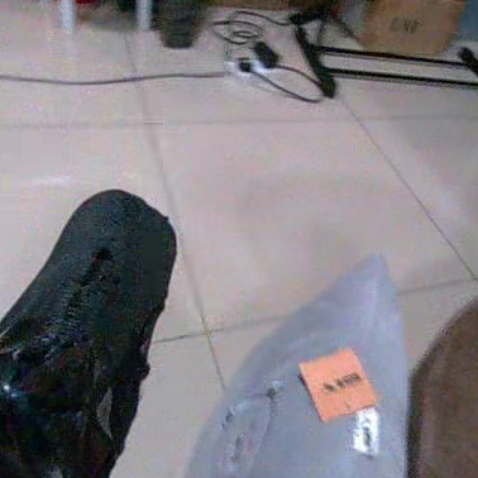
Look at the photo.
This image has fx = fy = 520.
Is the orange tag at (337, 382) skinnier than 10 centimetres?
Yep
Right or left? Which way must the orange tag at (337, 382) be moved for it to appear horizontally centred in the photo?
Left
